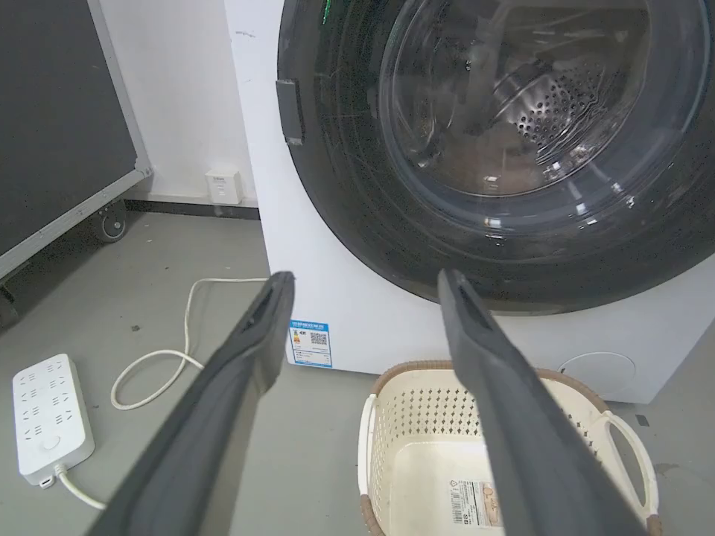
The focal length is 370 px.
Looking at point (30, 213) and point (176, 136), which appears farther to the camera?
point (176, 136)

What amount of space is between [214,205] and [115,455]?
77.4 cm

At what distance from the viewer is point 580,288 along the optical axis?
0.41m

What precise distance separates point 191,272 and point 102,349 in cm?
26.9

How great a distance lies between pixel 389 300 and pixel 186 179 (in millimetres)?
900

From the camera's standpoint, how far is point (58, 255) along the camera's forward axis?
1.04 meters

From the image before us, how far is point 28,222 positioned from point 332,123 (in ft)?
2.59

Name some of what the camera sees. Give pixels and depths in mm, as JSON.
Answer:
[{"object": "black wheeled case", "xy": [8, 133], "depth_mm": 708}, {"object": "door", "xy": [544, 150], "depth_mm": 400}]

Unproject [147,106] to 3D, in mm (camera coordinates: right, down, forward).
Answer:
(-592, -454, 1016)

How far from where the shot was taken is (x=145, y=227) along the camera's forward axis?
1.16 m

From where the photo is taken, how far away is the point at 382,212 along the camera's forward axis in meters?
0.42

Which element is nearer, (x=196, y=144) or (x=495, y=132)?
(x=495, y=132)

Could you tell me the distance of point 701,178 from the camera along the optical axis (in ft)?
1.04

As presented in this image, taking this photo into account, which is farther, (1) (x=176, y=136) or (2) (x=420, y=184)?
(1) (x=176, y=136)

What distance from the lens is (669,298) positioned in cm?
43.7

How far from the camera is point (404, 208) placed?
1.381 ft

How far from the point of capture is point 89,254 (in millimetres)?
1042

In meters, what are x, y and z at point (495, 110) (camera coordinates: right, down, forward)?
(0.151, -0.173, 0.387)
